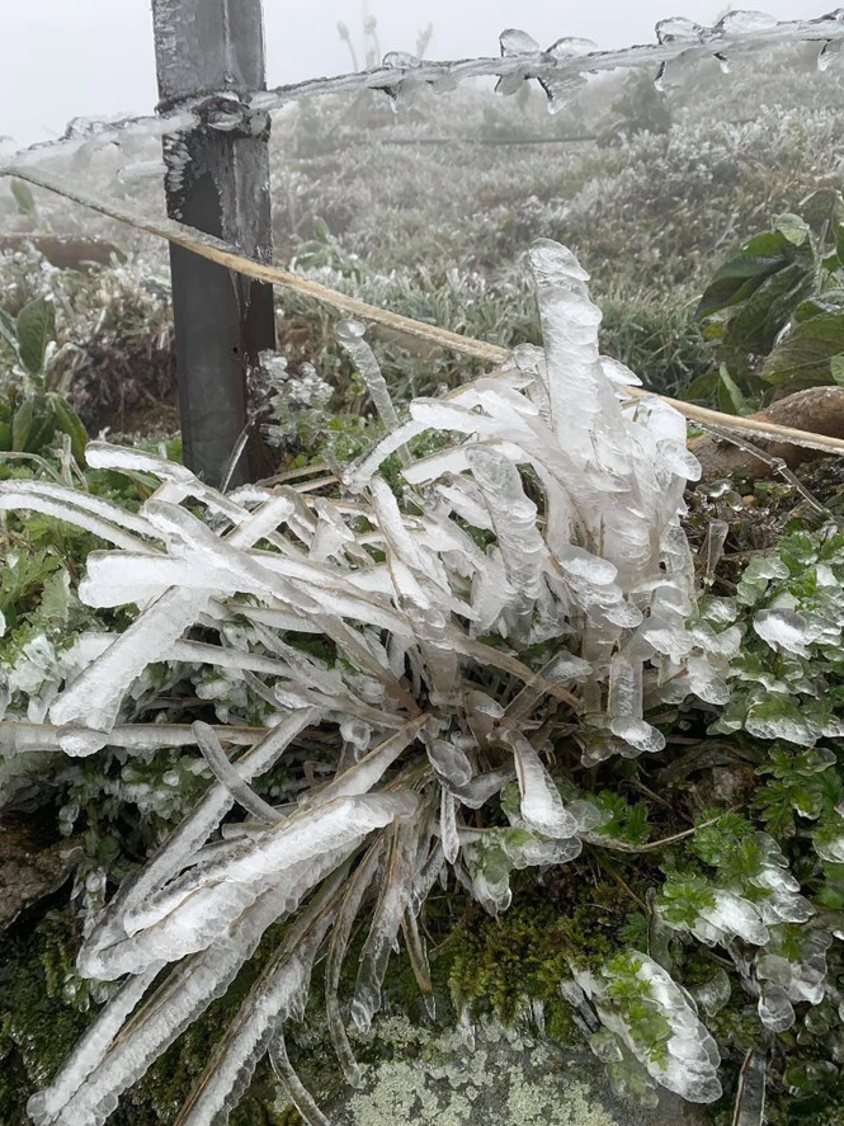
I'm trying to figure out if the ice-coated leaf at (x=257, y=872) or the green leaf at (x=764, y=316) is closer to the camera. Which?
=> ice-coated leaf
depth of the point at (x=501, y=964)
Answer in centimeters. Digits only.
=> 42.9
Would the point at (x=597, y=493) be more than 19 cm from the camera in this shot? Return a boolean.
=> true
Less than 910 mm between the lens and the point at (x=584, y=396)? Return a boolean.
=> true
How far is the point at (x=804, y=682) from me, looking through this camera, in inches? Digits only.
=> 16.0
